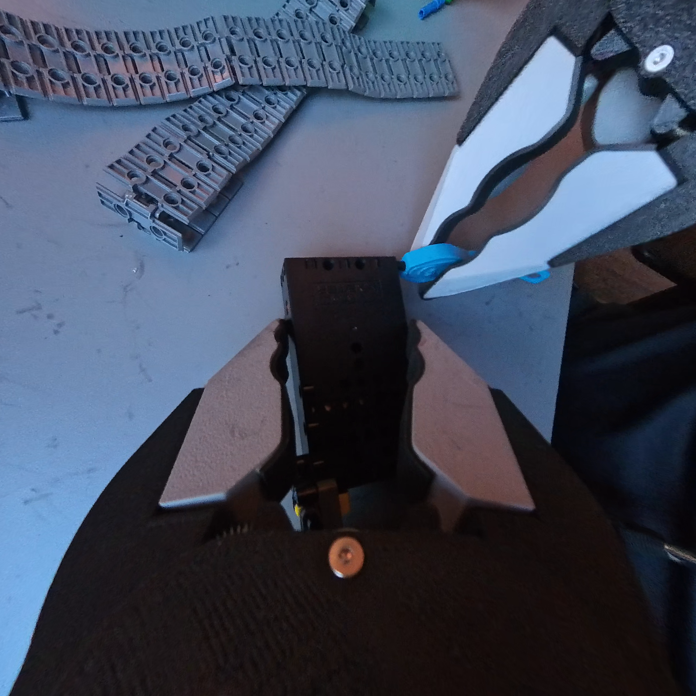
Input: Is the distance from the camera to pixel column 16, row 382 smaller than the distance from the camera to pixel column 100, row 127?
(a) No
(b) Yes
Output: (b) Yes
Input: How much distance separates the camera from pixel column 486, row 166?
(a) 12.7 cm
(b) 25.4 cm
(c) 6.3 cm
(d) 51.0 cm
Output: (a) 12.7 cm
Input: Tell me how far into the scene pixel column 61, row 348 sits, measured from the camera.
(a) 26.7 cm
(b) 12.9 cm
Output: (b) 12.9 cm
Input: Depth to pixel column 380, row 247, please.
(a) 3.7 cm
(b) 8.1 cm
(c) 17.7 cm
Output: (c) 17.7 cm
Input: between pixel column 548, row 393 and pixel column 320, row 426 which is further from camera
(a) pixel column 548, row 393
(b) pixel column 320, row 426
Output: (a) pixel column 548, row 393
